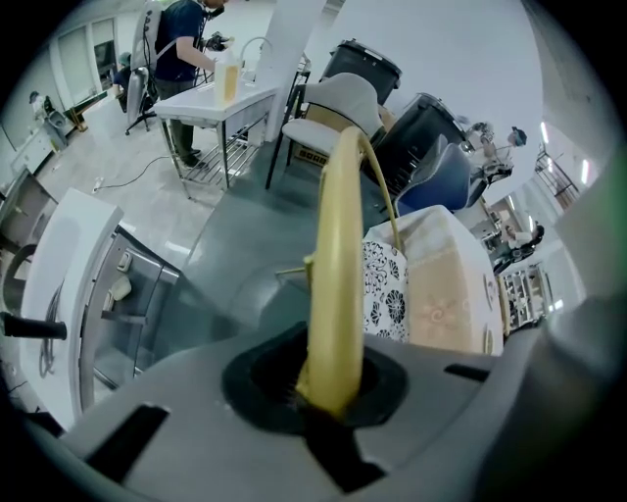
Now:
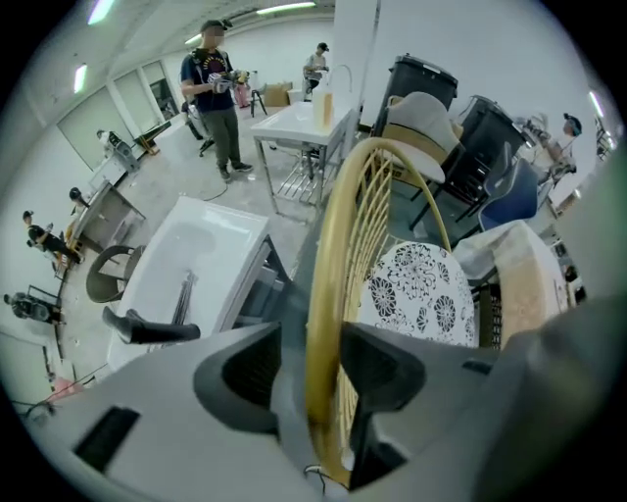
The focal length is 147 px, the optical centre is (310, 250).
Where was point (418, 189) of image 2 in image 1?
hidden
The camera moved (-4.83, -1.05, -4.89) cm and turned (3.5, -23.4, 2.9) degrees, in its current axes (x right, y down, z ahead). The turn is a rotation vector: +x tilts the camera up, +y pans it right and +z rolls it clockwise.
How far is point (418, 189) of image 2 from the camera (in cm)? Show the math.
Same point in image 1: hidden, so can't triangulate
Depth by eye ~ 116.8 cm
